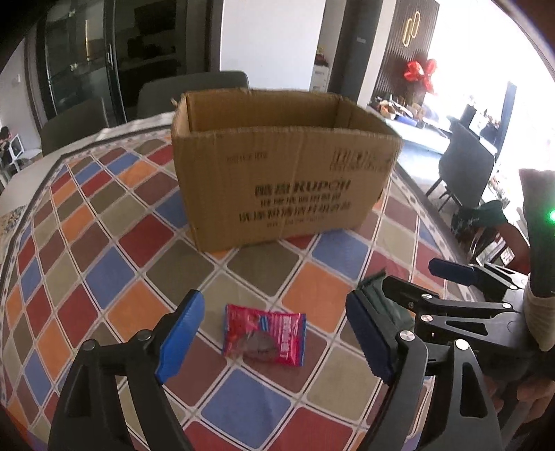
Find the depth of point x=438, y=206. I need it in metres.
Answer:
1.564
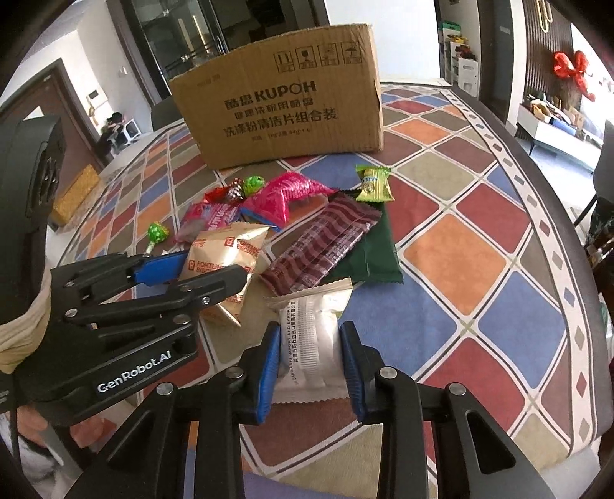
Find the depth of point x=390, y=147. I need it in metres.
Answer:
0.247
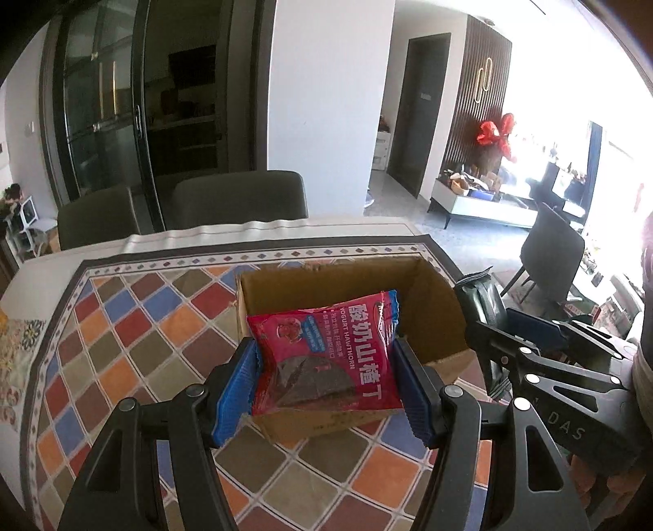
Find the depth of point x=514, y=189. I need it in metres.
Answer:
2.394
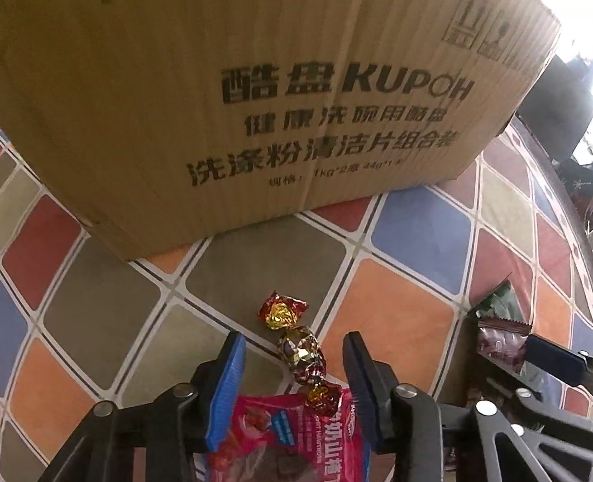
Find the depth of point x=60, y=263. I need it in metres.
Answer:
0.128
